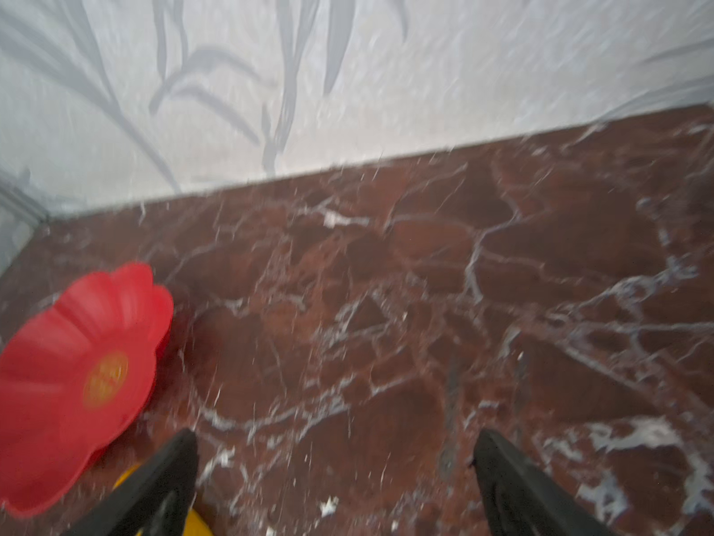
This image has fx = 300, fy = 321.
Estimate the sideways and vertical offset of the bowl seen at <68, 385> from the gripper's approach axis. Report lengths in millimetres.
Go 328 millimeters to the left and 203 millimeters down.

